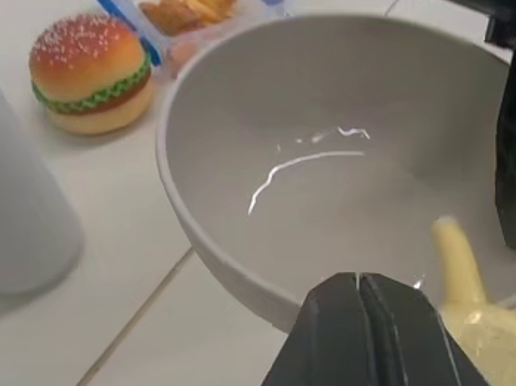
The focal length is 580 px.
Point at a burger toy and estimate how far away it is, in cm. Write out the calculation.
Pixel: (90, 68)
Endpoints: (82, 14), (99, 133)
Apparent span = sqrt((99 - 82)^2 + (133 - 14)^2) = 120 px
Physical span ≈ 8.2 cm
Depth = focal length * physical span / apparent span = 580 * 8.2 / 120 = 39.6 cm
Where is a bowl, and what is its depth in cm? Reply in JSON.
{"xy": [321, 135], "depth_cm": 21.7}
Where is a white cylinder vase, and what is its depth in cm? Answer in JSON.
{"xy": [9, 222], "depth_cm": 31.5}
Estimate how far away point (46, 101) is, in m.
0.410
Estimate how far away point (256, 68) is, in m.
0.193
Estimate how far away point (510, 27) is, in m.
0.174
